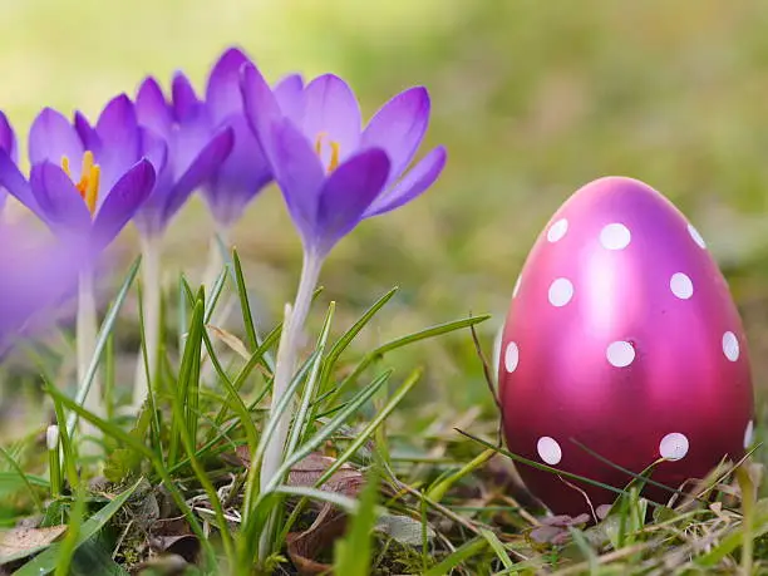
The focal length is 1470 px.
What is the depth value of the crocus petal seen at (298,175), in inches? roughly 9.7 in
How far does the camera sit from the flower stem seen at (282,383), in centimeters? roughly 25.9 cm
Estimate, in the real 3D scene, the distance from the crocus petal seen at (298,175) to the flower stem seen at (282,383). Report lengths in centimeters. roughly 3.8 cm
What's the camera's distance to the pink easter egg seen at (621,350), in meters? roughly 0.281 m
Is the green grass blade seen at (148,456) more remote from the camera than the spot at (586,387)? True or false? false
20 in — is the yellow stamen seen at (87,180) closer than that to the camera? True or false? true
